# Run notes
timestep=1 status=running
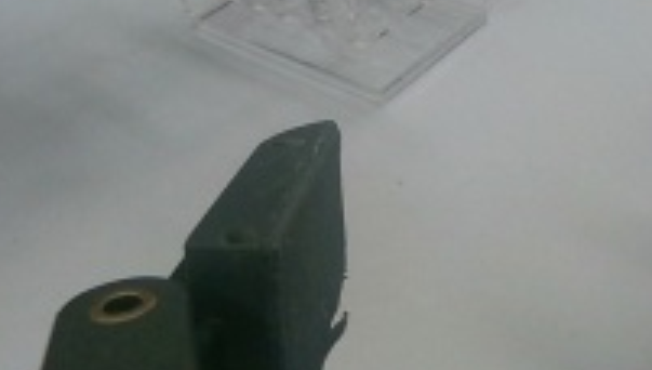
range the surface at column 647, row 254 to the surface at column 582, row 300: 2.9 cm.
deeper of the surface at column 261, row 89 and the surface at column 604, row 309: The surface at column 261, row 89.
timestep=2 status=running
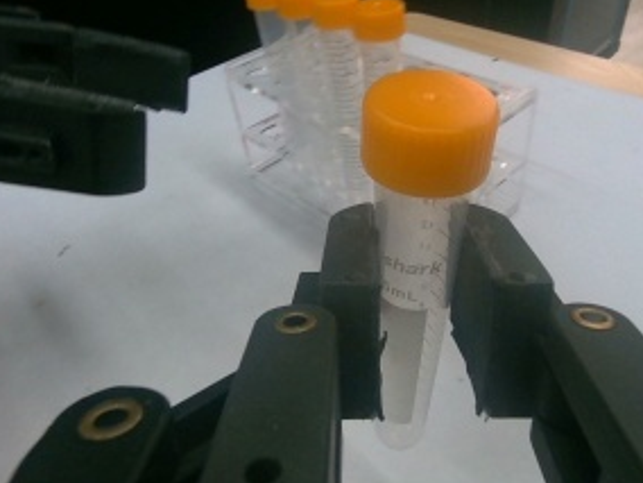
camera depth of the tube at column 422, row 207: 7.1 cm.
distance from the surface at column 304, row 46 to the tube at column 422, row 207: 18.1 cm.
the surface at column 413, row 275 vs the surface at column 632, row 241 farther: The surface at column 632, row 241.
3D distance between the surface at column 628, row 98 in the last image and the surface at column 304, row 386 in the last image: 39.3 cm.
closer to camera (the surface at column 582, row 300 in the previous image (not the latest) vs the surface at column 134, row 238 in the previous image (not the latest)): The surface at column 582, row 300 in the previous image (not the latest).
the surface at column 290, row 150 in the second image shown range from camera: 29.1 cm.
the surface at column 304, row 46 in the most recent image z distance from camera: 23.0 cm.
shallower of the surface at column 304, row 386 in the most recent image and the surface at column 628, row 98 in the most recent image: The surface at column 304, row 386 in the most recent image.
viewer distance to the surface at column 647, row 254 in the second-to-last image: 22.2 cm.
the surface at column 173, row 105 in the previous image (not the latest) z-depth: 36.5 cm.
